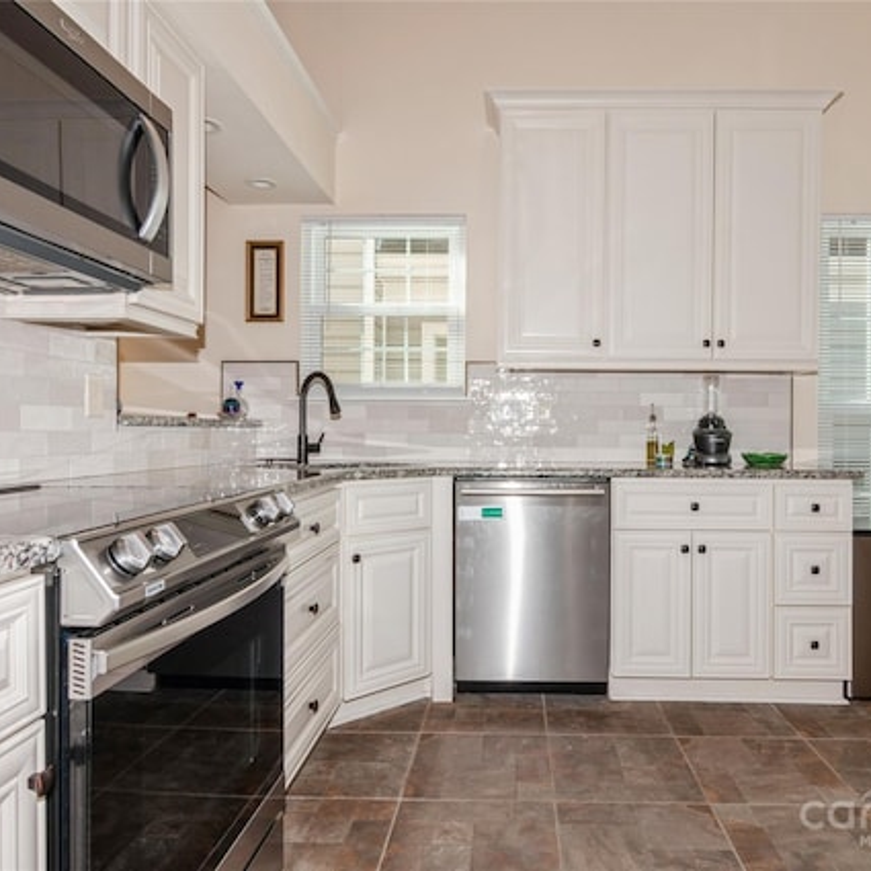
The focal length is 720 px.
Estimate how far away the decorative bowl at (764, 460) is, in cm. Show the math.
Edges: (742, 458), (787, 459)
Physical size ≈ 20.0 cm
Apparent size = √((787 - 742)² + (459 - 458)²) = 45 px
Depth = focal length × physical size / apparent size = 720 × 20.0 / 45 = 320.0 cm
